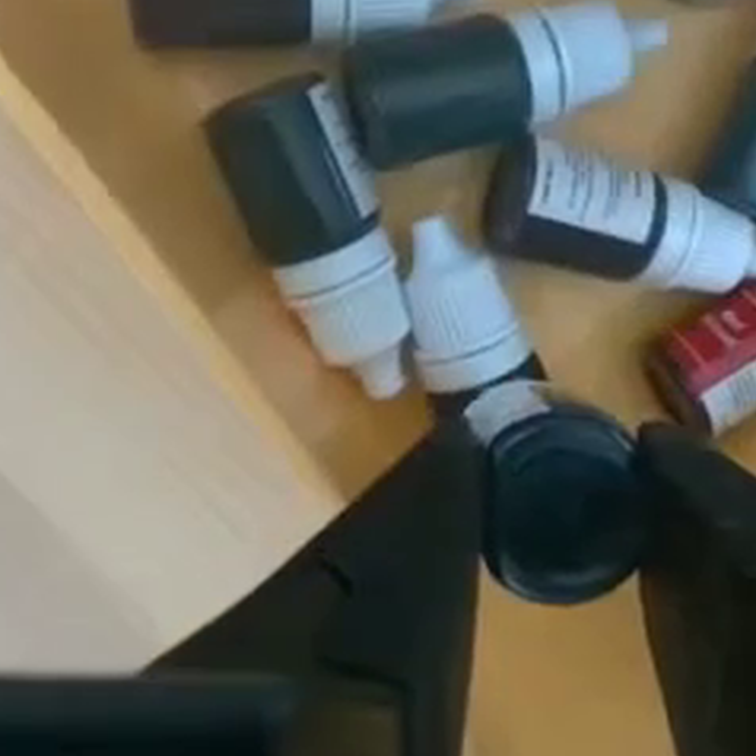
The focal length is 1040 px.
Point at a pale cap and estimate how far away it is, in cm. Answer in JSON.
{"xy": [465, 328], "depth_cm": 15.2}
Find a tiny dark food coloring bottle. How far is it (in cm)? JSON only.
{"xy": [551, 503], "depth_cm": 11.0}
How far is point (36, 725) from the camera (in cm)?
3.4
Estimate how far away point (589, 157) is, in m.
0.152
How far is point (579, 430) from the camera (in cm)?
11.1
